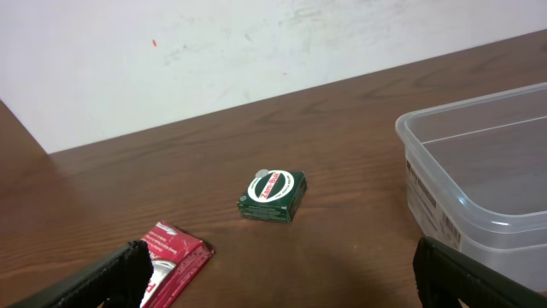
**Question:** Panning which way, right or left, would be sensible if you want the red packet located at (175, 257) centred in the shot?
**Answer:** Left

**Question:** If the hand sits mid-frame, which side of it, left or right, has less room to spare because of the red packet located at (175, 257)?
**Answer:** Left

